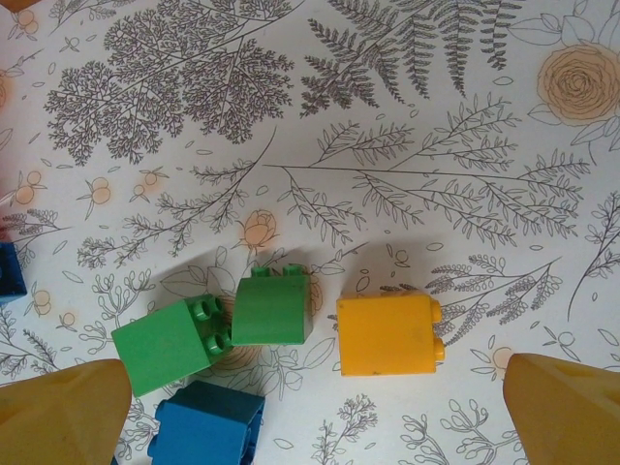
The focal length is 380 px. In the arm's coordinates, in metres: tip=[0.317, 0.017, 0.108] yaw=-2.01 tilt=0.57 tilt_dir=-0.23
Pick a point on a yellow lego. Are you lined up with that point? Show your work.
Yellow lego: at (386, 333)
Spot straight below the gripper: (337, 336)
Offset right in the picture ≈ 0.021 m
Offset up in the picture ≈ 0.001 m
Picture right, in the arm's axes = (cos(yaw), sin(yaw)) = (cos(-2.01), sin(-2.01)) = (-0.425, -0.905)
Picture up, in the arm's axes = (-sin(yaw), cos(yaw)) = (0.905, -0.425)
Move = offset right × picture right + offset up × picture up = 0.021 × (-0.425, -0.905) + 0.001 × (0.905, -0.425) = (-0.008, -0.019) m
New position = tip + move = (0.317, 0.017) + (-0.008, -0.019) = (0.309, -0.002) m
Distance to move = √((-0.008)² + (-0.019)²) = 0.021 m
Lined up (within 0.02 m)? 0.021 ≥ 0.02, so no
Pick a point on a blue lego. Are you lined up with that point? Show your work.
Blue lego: at (209, 421)
Spot straight below the gripper: (337, 336)
Offset right in the picture ≈ -0.055 m
Offset up in the picture ≈ -0.036 m
Picture right, in the arm's axes = (cos(yaw), sin(yaw)) = (cos(-2.01), sin(-2.01)) = (-0.425, -0.905)
Picture up, in the arm's axes = (-sin(yaw), cos(yaw)) = (0.905, -0.425)
Move = offset right × picture right + offset up × picture up = -0.055 × (-0.425, -0.905) + (-0.036) × (0.905, -0.425) = (-0.009, 0.065) m
New position = tip + move = (0.317, 0.017) + (-0.009, 0.065) = (0.308, 0.082) m
Distance to move = √((-0.009)² + 0.065²) = 0.066 m
Lined up (within 0.02 m)? 0.066 ≥ 0.02, so no
